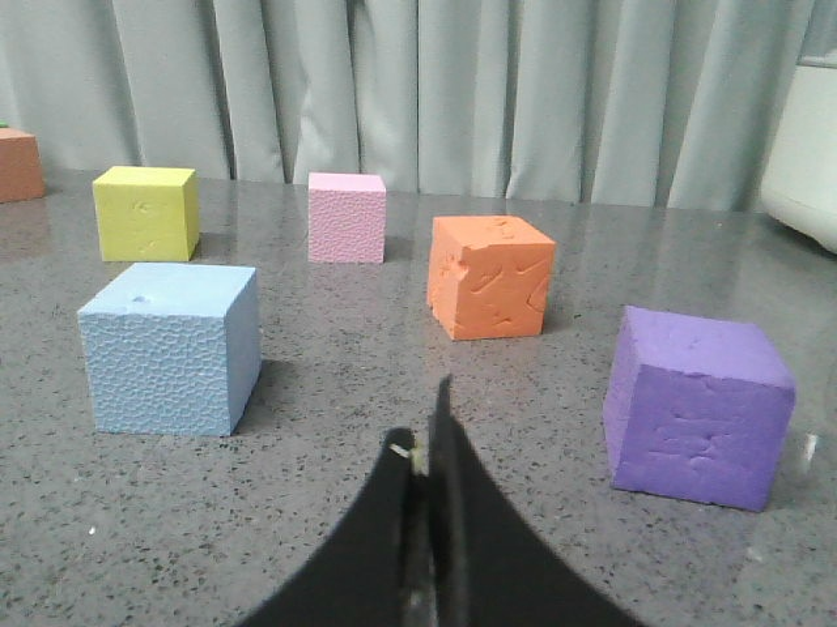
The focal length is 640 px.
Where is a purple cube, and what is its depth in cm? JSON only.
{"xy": [701, 392], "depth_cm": 24.8}
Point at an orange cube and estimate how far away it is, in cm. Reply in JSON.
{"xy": [489, 260], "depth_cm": 37.7}
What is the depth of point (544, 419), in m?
0.317
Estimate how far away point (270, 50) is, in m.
0.722
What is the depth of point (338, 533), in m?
0.080
